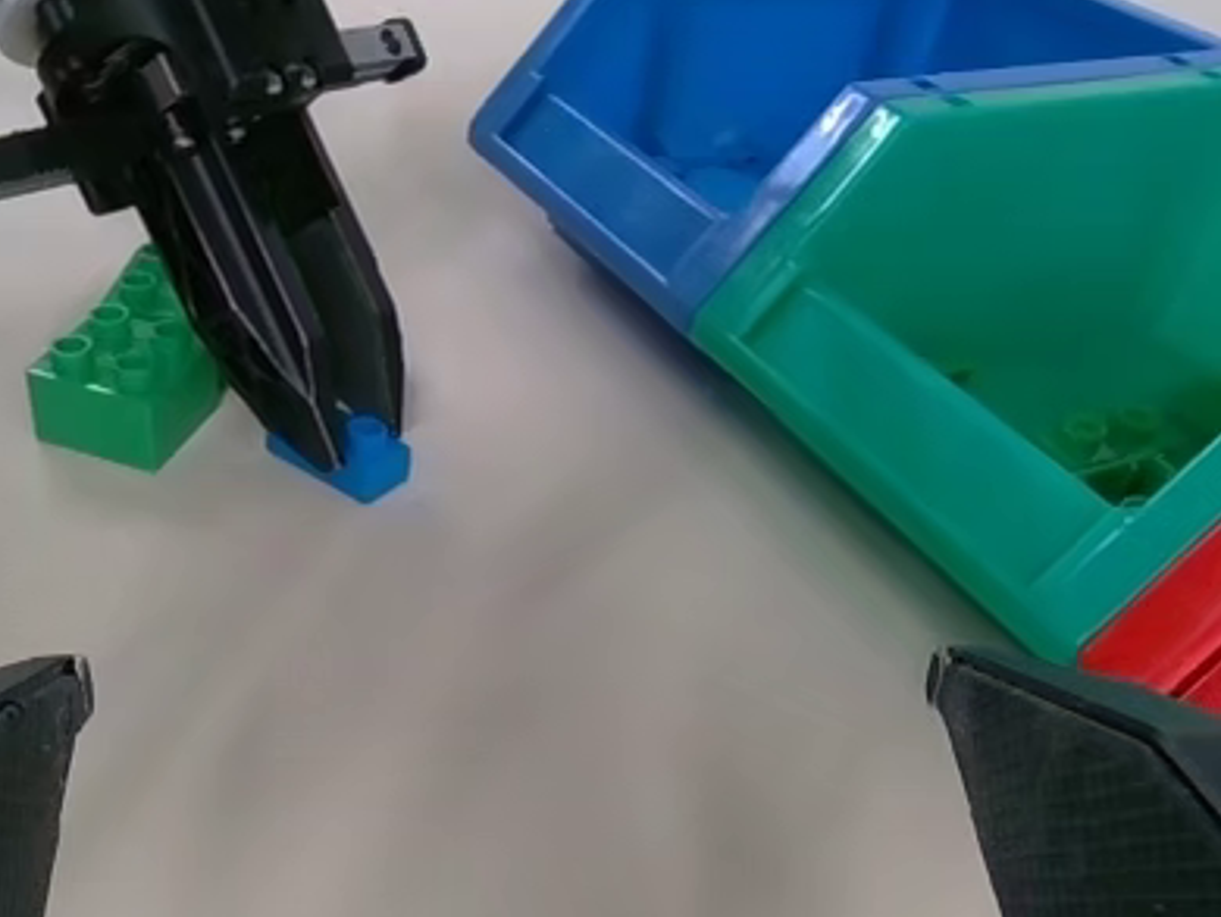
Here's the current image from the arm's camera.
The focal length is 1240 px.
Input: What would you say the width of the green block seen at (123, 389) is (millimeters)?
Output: roughly 38 millimeters
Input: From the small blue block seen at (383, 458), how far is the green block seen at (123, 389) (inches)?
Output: Just about 2.2 inches.
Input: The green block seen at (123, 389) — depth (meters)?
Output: The depth is 0.260 meters.
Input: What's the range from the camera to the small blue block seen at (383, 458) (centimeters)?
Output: Estimated at 26.7 centimeters.
